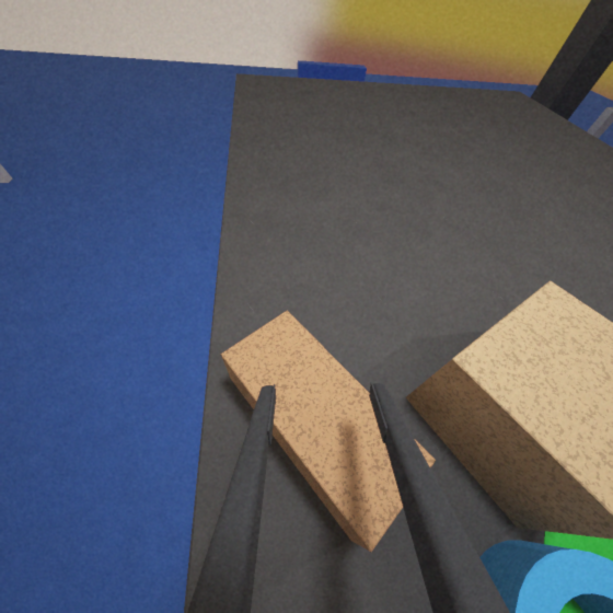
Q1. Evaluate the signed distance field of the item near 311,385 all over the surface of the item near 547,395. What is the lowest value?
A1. 4.3 cm

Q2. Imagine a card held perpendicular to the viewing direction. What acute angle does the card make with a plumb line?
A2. 54°

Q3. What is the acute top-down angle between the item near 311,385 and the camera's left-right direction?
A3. 48°

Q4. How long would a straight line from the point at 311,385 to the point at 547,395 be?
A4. 15.9 cm

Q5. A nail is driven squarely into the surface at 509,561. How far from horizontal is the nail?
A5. 0°

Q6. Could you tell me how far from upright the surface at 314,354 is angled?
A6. 90°

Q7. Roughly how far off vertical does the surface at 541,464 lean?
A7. 0°

